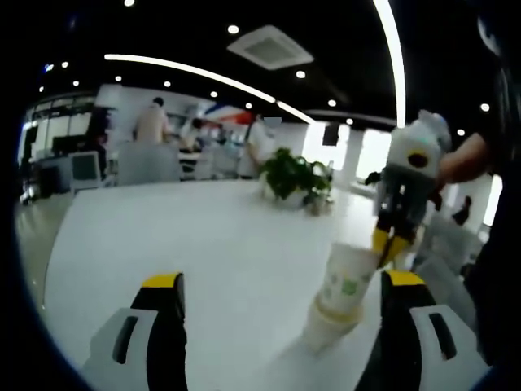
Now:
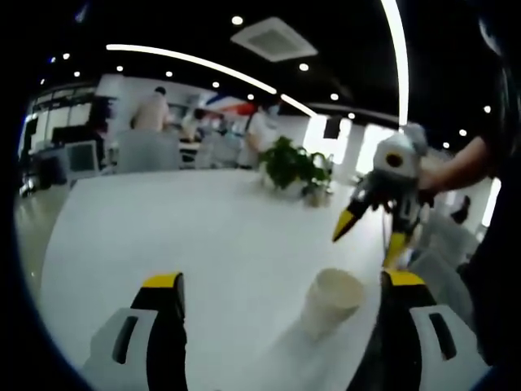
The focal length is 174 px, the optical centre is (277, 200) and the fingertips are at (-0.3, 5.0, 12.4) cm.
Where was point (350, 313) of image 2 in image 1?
[351, 324]
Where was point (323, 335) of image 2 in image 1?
[325, 347]
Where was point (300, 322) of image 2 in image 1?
[302, 336]
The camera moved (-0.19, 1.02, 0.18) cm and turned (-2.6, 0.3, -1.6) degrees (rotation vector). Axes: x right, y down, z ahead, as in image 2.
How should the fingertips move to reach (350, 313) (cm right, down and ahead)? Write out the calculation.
Same point in image 1: (351, 324)
Lens distortion: too large to triangulate
Depth: about 17.3 cm
Right of the camera: about 9.3 cm
Down from the camera: about 14.4 cm
Offset = (right, down, depth) - fingertips = (9.3, 14.4, 17.3) - (-0.3, 5.0, 12.4) = (9.6, 9.4, 4.9) cm
If I closed now, would that point be between the fingertips? no
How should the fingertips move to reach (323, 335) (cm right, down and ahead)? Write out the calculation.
Same point in image 1: (325, 347)
Lens distortion: too large to triangulate
Depth: about 21.6 cm
Right of the camera: about 7.7 cm
Down from the camera: about 22.4 cm
Offset = (right, down, depth) - fingertips = (7.7, 22.4, 21.6) - (-0.3, 5.0, 12.4) = (8.0, 17.4, 9.2) cm
If I closed now, would that point be between the fingertips? no
